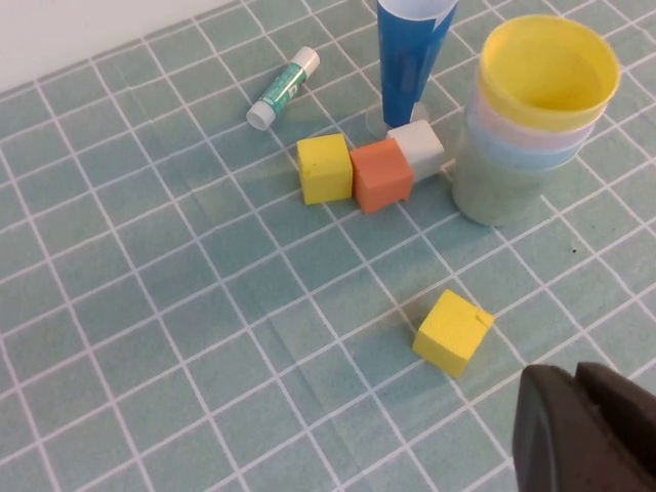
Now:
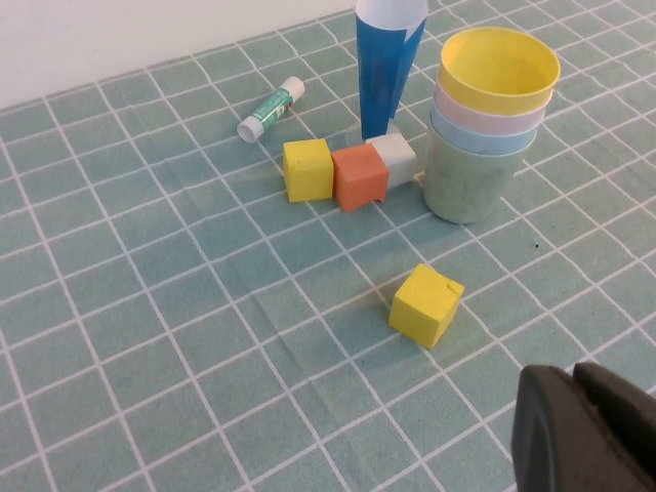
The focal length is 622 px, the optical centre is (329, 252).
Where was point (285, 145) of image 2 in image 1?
[299, 142]
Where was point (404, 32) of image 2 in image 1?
[432, 21]
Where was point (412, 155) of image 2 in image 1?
[440, 148]
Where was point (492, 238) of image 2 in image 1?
[526, 242]
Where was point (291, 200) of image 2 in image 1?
[307, 202]
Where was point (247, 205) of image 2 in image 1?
[260, 209]
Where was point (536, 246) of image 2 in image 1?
[574, 251]
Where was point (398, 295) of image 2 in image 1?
[422, 329]
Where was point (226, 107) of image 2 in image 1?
[233, 84]
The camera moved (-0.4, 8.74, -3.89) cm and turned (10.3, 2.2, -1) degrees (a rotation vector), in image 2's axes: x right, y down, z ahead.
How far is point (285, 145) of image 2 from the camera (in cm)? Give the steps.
Match in image 1: (299, 142)
Lens distortion: small
With the camera's turn undone = (299, 142) rotated by (-10.3, -2.2, 1) degrees = (277, 254)
Shift in y = 254 - 145 = 109 px
Pixels from centre = 254 - 252 = 2 px
Depth = (focal length * move down - pixels from centre * move ahead) / shift = (622 * 8.74 - 2 * (-3.89)) / 109 = (5436.28 - (-7.78)) / 109 = 5444.06 / 109 = 49.9 cm
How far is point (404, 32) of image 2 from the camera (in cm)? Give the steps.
Match in image 1: (432, 21)
Lens distortion: small
With the camera's turn undone = (432, 21) rotated by (-10.3, -2.2, 1) degrees = (406, 144)
Shift in y = 144 - 32 = 112 px
Pixels from centre = 144 - 252 = -108 px
Depth = (focal length * move down - pixels from centre * move ahead) / shift = (622 * 8.74 - (-108) * (-3.89)) / 112 = (5436.28 - 420.12) / 112 = 5016.16 / 112 = 44.8 cm
